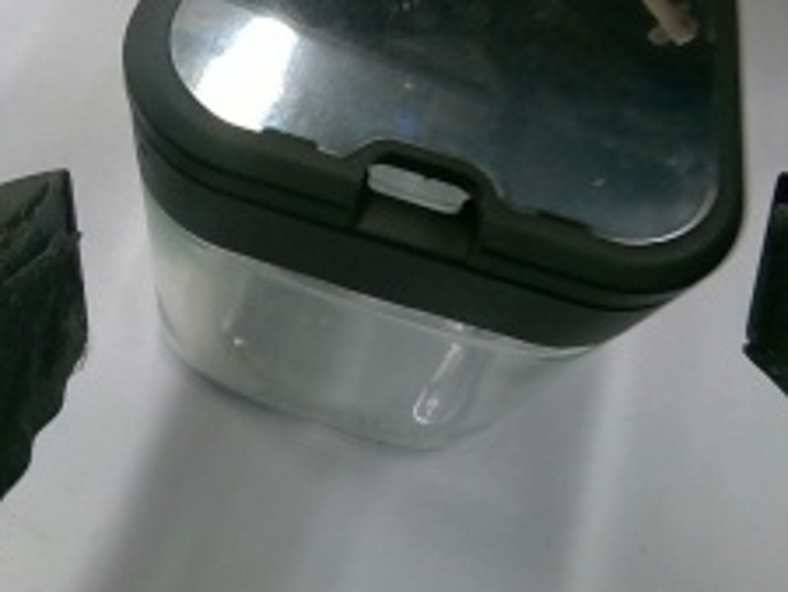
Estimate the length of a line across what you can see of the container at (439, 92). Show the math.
Physical span ≈ 7.5 cm
Opposite edges: (135, 119), (741, 104)
Apparent span = √((741 − 135)² + (119 − 104)²) = 606 px
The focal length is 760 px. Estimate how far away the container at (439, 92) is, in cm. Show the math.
Depth = focal length × physical span / apparent span = 760 × 7.5 / 606 = 9.4 cm
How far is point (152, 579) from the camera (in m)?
0.134
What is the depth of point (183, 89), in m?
0.085
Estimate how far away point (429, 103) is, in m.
0.088
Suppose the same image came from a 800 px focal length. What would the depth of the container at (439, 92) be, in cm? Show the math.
Depth = focal length × physical span / apparent span = 800 × 7.5 / 606 = 9.9 cm
